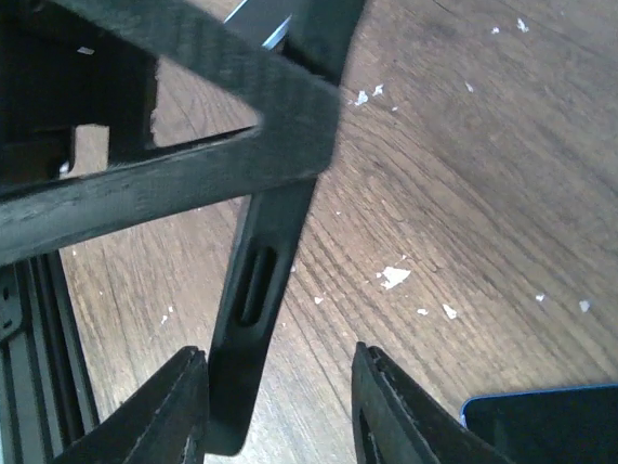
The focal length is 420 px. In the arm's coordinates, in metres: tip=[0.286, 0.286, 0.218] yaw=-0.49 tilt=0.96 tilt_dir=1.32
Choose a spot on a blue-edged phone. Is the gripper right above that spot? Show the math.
Blue-edged phone: at (561, 433)
Where the gripper would land: (280, 371)
Offset right in the picture ≈ 0.092 m
Offset up in the picture ≈ -0.010 m
Picture right, in the arm's axes = (cos(yaw), sin(yaw)) = (cos(-0.49), sin(-0.49)) = (0.882, -0.471)
Picture up, in the arm's axes = (-sin(yaw), cos(yaw)) = (0.471, 0.882)
Move = offset right · picture right + offset up · picture up = 0.092 · (0.882, -0.471) + (-0.010) · (0.471, 0.882) = (0.076, -0.052) m
Goal = tip + move = (0.286, 0.286) + (0.076, -0.052) = (0.362, 0.234) m
Length of the move = √(0.076² + (-0.052)²) = 0.092 m
Lined up (within 0.02 m)? 0.092 ≥ 0.02, so no
